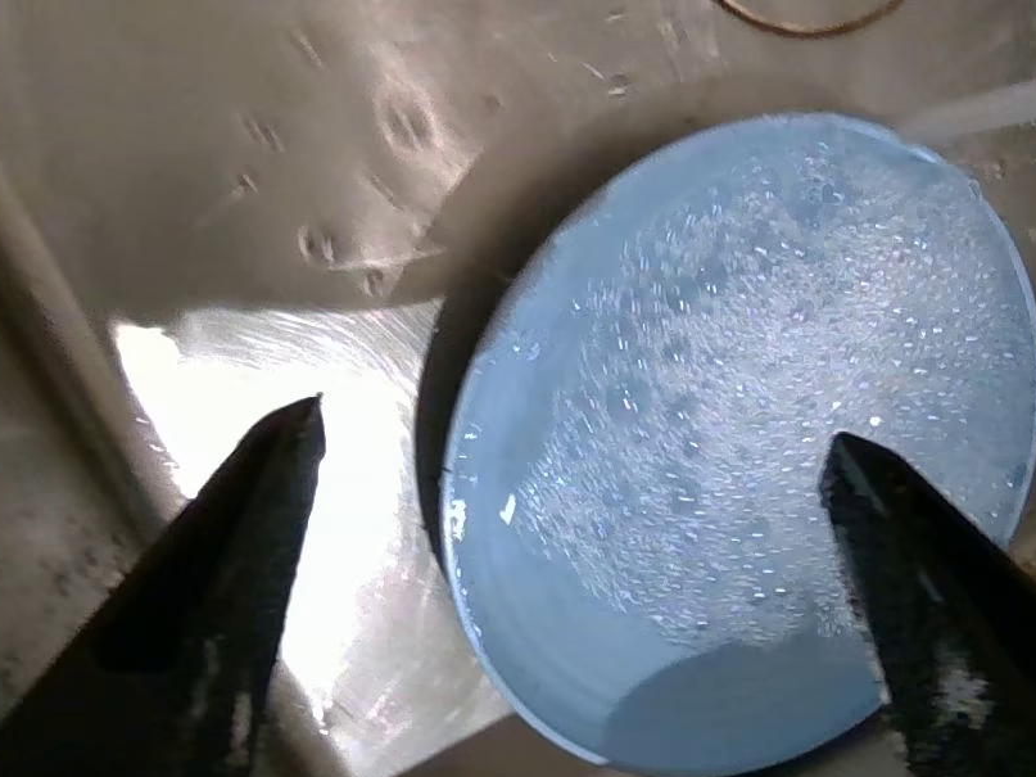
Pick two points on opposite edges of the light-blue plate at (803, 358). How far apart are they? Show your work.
Actual span ≈ 19.8 cm
Edges: (522, 716), (955, 165)
Span in pixels = √((955 - 522)² + (716 - 165)²) = 701 px
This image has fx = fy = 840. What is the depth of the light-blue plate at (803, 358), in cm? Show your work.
Distance = focal length · actual span / span in pixels = 840 · 19.8 / 701 = 23.7 cm
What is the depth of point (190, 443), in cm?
21.4
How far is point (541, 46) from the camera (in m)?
0.22
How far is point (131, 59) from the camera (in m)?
0.19
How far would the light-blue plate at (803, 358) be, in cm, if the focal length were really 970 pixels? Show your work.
Distance = focal length · actual span / span in pixels = 970 · 19.8 / 701 = 27.4 cm
